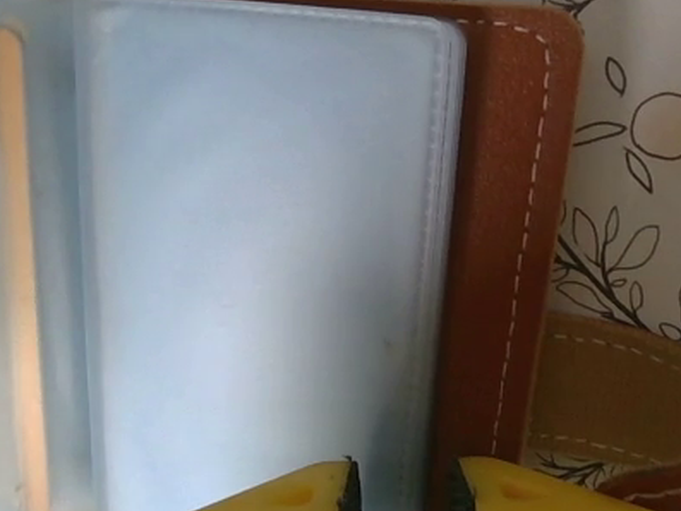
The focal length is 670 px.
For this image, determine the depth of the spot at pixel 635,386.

90 mm

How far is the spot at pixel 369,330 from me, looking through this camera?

93 mm

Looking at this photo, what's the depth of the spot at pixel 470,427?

92 mm

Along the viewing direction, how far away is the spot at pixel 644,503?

78 mm

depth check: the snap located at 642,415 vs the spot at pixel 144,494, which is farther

the spot at pixel 144,494

